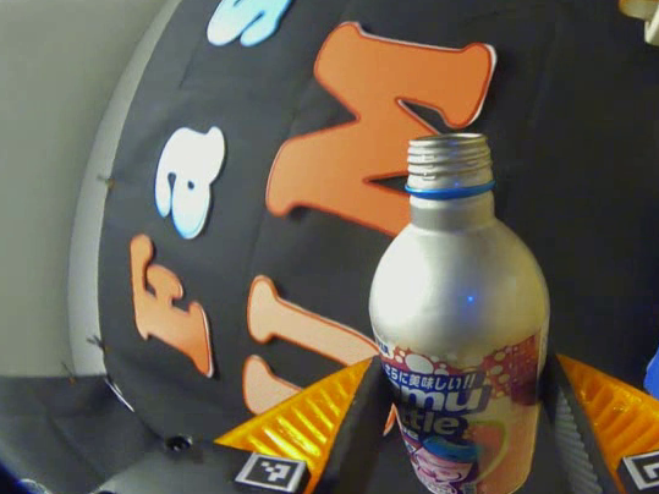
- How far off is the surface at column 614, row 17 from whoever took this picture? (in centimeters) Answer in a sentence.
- The surface at column 614, row 17 has a depth from the camera of 37.8 centimeters.
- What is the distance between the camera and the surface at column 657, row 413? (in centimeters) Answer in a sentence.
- The surface at column 657, row 413 is at a depth of 6.7 centimeters.
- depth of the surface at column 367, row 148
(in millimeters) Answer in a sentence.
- Relative to the camera, the surface at column 367, row 148 sits at a depth of 573 millimeters.
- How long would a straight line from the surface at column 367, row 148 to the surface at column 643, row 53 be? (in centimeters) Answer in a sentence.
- The direct distance between the surface at column 367, row 148 and the surface at column 643, row 53 works out to 47.8 centimeters.
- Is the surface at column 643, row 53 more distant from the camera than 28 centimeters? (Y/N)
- Y
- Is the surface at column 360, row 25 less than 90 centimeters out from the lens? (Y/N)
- Y
